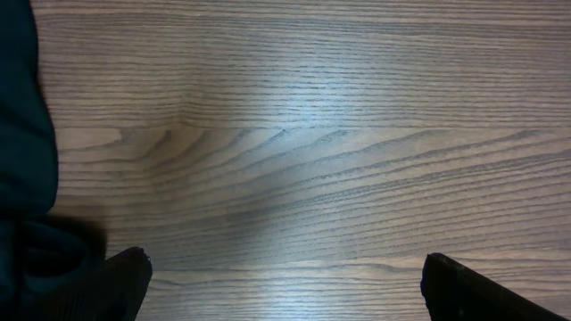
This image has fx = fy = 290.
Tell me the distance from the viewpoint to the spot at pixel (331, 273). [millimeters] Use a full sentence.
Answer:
The camera is separated from the spot at pixel (331, 273) by 269 mm.
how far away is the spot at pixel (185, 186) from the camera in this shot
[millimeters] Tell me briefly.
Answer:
The spot at pixel (185, 186) sits 245 mm from the camera.
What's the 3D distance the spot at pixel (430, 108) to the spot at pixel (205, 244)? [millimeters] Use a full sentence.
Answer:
In the real scene, the spot at pixel (430, 108) and the spot at pixel (205, 244) are separated by 234 mm, point to point.
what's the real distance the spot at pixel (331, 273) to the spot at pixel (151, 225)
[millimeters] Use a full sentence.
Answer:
The spot at pixel (331, 273) and the spot at pixel (151, 225) are 166 mm apart.
